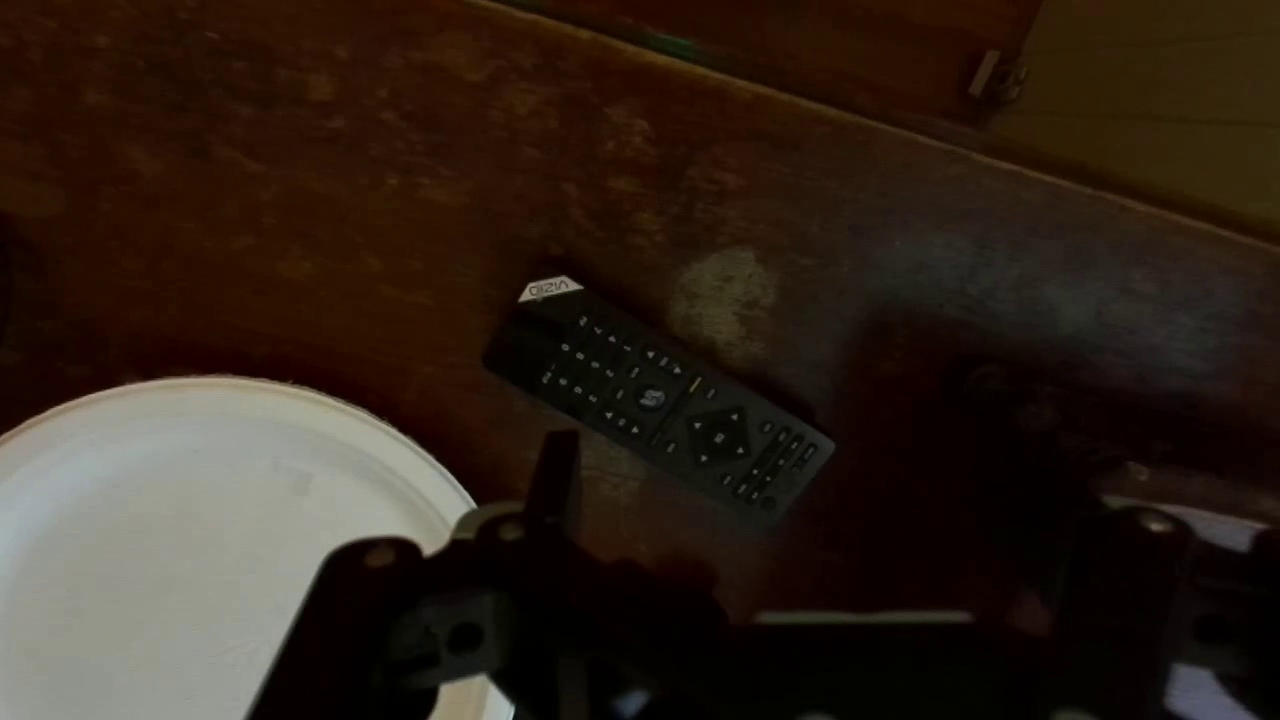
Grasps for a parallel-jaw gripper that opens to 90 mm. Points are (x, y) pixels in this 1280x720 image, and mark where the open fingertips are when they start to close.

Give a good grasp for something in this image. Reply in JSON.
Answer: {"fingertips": [[618, 453], [714, 328]]}

